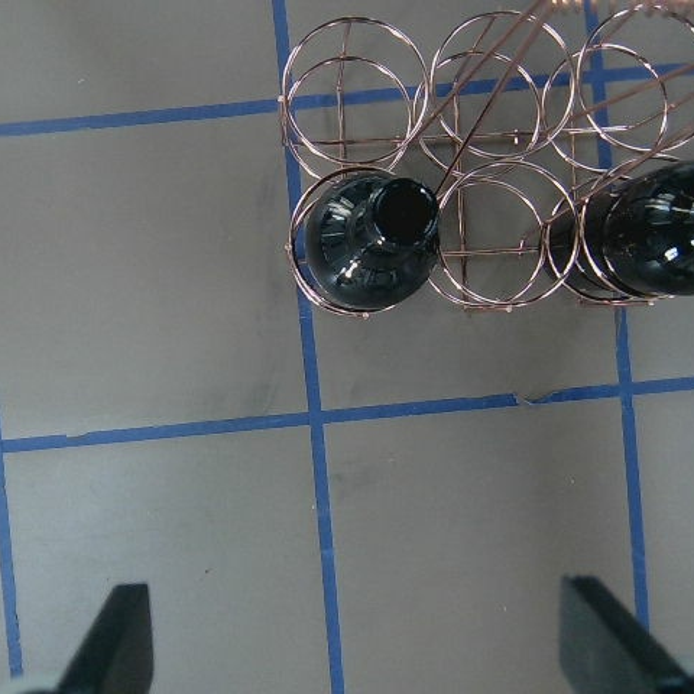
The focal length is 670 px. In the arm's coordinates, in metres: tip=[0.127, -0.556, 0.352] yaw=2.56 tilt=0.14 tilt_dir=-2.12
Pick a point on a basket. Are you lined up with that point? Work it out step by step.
Basket: pixel (472, 143)
Going straight down, the gripper lands at: (321, 443)
Offset right in the picture ≈ 0.118 m
Offset up in the picture ≈ 0.225 m
Picture right, in the arm's axes = (cos(yaw), sin(yaw)) = (cos(2.56), sin(2.56)) = (-0.836, 0.549)
Picture up, in the arm's axes = (-sin(yaw), cos(yaw)) = (-0.549, -0.836)
Move = offset right × picture right + offset up × picture up = 0.118 × (-0.836, 0.549) + 0.225 × (-0.549, -0.836) = (-0.222, -0.123) m
Goal = tip + move = (0.127, -0.556) + (-0.222, -0.123) = (-0.095, -0.679) m
Length of the move = √((-0.222)² + (-0.123)²) = 0.254 m
Lined up (within 0.02 m)? 0.254 ≥ 0.02, so no
